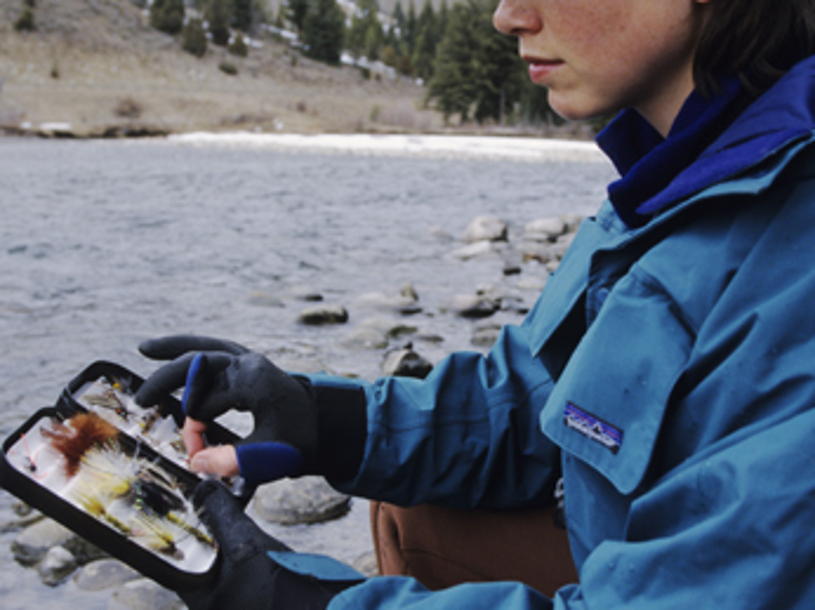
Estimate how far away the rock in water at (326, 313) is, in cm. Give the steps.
Opposite edges: (298, 316), (348, 316)
Physical size ~ 29.3 cm
Size in the image = 348 - 298 = 50 px
Focal length ~ 990 px
Distance from the camera = focal length * physical size / size in the image = 990 * 29.3 / 50 = 580.1 cm
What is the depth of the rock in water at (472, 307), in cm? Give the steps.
Opposite edges: (450, 306), (500, 306)
Physical size ~ 30.1 cm
Size in the image = 500 - 450 = 50 px
Distance from the camera = focal length * physical size / size in the image = 990 * 30.1 / 50 = 596.0 cm
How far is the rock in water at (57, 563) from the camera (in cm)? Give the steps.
Opposite edges: (70, 550), (41, 581)
Physical size ~ 11.1 cm
Size in the image = sqrt((70 - 41)**2 + (581 - 550)**2) = 42 px
Distance from the camera = focal length * physical size / size in the image = 990 * 11.1 / 42 = 261.6 cm
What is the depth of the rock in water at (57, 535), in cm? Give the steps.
Opposite edges: (14, 557), (107, 553)
Physical size ~ 25.9 cm
Size in the image = sqrt((107 - 14)**2 + (557 - 553)**2) = 93 px
Distance from the camera = focal length * physical size / size in the image = 990 * 25.9 / 93 = 275.7 cm
